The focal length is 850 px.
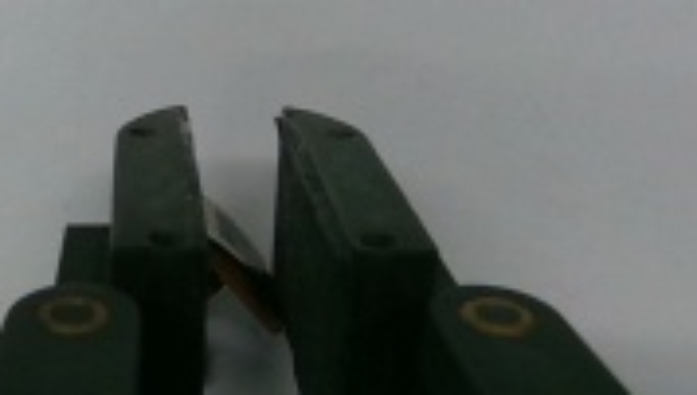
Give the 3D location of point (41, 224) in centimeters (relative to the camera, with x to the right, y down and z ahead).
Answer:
(-4.2, 0.4, 11.3)

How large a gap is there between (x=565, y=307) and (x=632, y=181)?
0.020 meters

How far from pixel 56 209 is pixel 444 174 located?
0.054m

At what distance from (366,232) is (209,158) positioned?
4.9cm

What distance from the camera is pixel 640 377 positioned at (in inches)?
4.89

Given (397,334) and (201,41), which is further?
(201,41)

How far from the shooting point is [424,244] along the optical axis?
0.074 m

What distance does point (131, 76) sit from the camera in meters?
0.118

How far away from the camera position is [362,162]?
86 millimetres

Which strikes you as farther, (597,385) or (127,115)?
(127,115)

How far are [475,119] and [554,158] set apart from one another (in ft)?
0.039

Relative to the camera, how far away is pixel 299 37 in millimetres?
123

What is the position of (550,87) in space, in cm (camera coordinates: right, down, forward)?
(2.8, -1.6, 12.9)

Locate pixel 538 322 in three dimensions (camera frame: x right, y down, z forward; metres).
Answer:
(0.014, 0.010, 0.074)

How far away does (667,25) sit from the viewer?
133mm

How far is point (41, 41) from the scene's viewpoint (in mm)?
117

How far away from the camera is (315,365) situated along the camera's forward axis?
3.28 inches

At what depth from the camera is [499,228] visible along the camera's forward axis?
12.4 centimetres

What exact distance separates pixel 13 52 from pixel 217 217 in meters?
0.044

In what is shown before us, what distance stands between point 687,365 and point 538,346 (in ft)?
0.206
